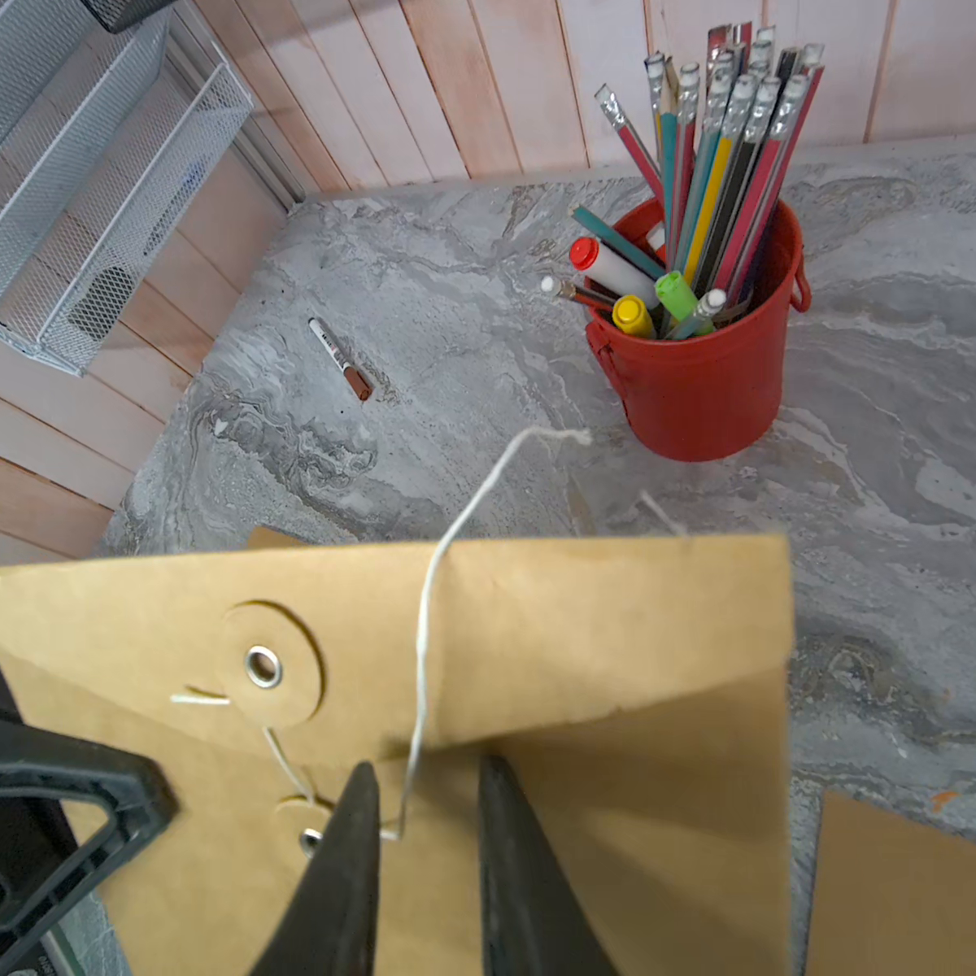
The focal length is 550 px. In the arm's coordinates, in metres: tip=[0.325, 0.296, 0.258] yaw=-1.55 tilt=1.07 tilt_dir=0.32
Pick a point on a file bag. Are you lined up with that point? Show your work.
File bag: pixel (614, 641)
Going straight down, the gripper lands at: (439, 792)
Error right in the image ≈ 0.036 m
Error up in the image ≈ 0.016 m
Image right, in the arm's axes = (cos(yaw), sin(yaw)) = (cos(-1.55), sin(-1.55)) = (0.021, -1.000)
Image up, in the arm's axes = (-sin(yaw), cos(yaw)) = (1.000, 0.021)
Move = error right * image right + error up * image up = 0.036 * (0.021, -1.000) + 0.016 * (1.000, 0.021) = (0.017, -0.036) m
Goal = tip + move = (0.325, 0.296) + (0.017, -0.036) = (0.342, 0.260) m
Distance to move = sqrt(0.017^2 + (-0.036)^2) = 0.040 m
Lined up (within 0.02 m)? 0.040 >= 0.02, so no
